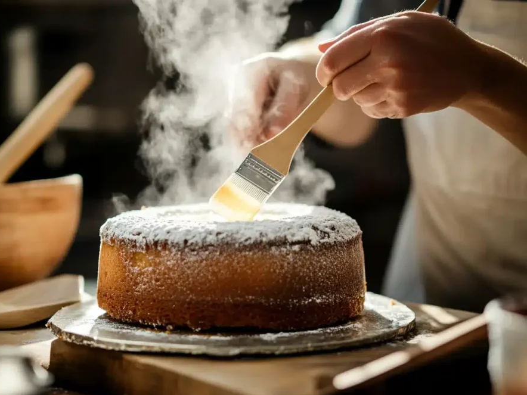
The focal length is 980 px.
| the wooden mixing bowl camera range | 91.6 cm |
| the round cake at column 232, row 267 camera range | 73.0 cm |
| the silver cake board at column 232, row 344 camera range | 69.8 cm |
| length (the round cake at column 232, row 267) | 20.2 cm |
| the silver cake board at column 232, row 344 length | 26.5 cm |
